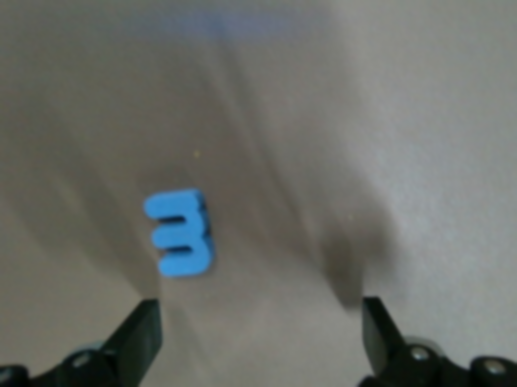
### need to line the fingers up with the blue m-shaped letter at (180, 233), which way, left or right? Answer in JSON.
{"result": "left"}

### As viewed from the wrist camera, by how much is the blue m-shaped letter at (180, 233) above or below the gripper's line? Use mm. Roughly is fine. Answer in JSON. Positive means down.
{"down_mm": -38}

